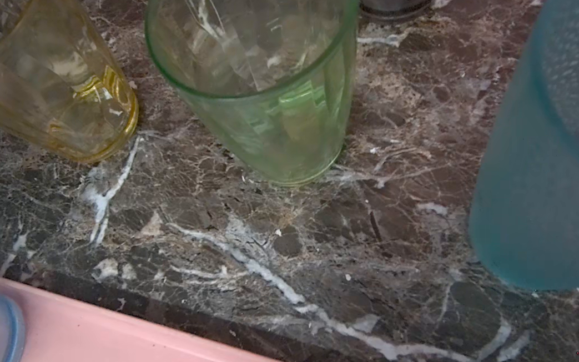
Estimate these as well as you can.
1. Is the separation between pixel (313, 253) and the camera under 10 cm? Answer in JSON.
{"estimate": false}
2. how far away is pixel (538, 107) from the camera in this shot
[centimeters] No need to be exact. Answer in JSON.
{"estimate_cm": 9}
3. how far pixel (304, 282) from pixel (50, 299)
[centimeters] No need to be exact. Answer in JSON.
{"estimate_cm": 15}
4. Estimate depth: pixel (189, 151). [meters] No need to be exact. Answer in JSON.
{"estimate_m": 0.25}
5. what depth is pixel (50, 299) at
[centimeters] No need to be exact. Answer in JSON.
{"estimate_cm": 21}
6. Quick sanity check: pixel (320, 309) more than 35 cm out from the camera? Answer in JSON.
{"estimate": false}
